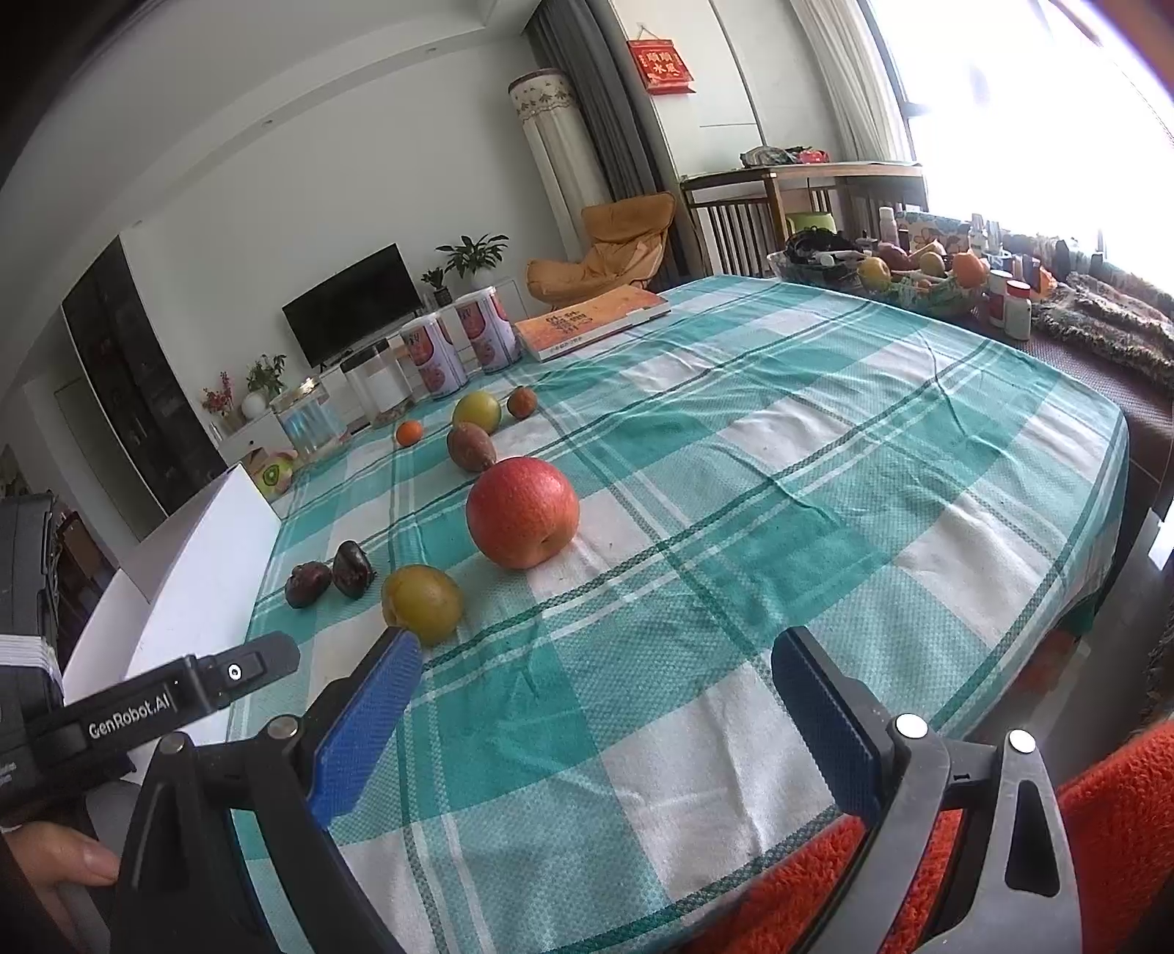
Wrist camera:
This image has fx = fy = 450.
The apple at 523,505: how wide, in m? around 0.066 metres
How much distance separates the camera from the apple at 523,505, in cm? around 24.8 centimetres
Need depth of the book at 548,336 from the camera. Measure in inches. around 24.0 inches
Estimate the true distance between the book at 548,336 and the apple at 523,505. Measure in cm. around 43.4 centimetres
